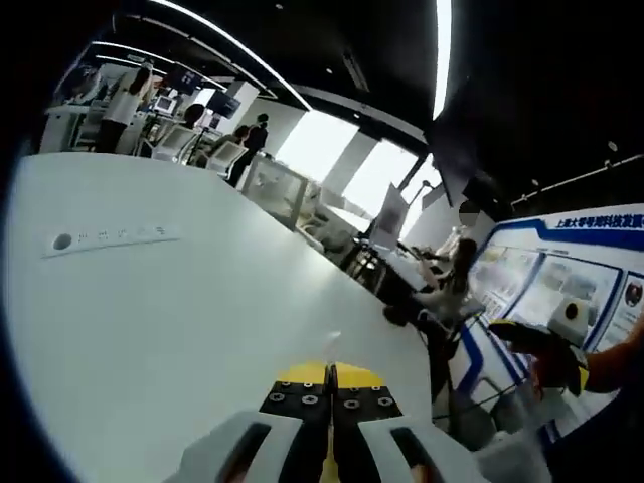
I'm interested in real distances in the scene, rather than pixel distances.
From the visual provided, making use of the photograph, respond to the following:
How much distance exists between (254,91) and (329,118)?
92.46 inches

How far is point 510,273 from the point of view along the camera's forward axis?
195.9 centimetres

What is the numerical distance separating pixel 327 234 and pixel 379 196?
99.27 inches

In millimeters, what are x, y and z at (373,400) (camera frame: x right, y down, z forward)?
(16, 52, 68)

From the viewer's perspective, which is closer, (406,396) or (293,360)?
(293,360)

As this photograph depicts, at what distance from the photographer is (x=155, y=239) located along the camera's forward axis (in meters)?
0.271

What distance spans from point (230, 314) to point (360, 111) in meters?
4.379

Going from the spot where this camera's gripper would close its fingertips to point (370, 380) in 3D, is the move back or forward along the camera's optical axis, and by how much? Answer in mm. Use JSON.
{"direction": "back", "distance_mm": 39}

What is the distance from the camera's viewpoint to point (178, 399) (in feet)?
0.413

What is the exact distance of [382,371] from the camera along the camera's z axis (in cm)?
34.7

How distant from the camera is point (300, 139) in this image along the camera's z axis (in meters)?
4.544

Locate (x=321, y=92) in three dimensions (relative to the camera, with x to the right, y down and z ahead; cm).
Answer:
(-24.2, -355.8, 333.3)

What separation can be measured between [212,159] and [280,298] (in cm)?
255.0

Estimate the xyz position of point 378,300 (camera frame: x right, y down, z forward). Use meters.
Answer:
(0.144, 0.114, 0.654)

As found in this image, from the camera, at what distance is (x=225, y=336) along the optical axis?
0.755 ft

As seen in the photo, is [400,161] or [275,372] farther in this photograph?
[400,161]

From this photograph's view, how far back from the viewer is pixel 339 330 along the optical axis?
0.393 meters

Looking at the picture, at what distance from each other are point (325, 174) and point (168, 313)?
4.742 m

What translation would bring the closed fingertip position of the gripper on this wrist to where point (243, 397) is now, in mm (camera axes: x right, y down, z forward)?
(-91, 89, 51)

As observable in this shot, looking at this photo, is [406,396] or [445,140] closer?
[406,396]

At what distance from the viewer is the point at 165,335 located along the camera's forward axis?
17.1 cm

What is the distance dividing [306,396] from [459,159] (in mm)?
962

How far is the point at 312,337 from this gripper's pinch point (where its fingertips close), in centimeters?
22.1

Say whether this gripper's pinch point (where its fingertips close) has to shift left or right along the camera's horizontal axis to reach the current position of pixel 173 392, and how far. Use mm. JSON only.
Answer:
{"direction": "left", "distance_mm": 146}

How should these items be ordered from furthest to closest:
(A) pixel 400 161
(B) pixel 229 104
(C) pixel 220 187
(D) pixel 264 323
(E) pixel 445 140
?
(A) pixel 400 161 > (B) pixel 229 104 > (C) pixel 220 187 > (E) pixel 445 140 > (D) pixel 264 323

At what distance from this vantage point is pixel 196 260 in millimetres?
311

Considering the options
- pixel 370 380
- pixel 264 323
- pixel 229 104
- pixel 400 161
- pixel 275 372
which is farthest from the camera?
pixel 400 161
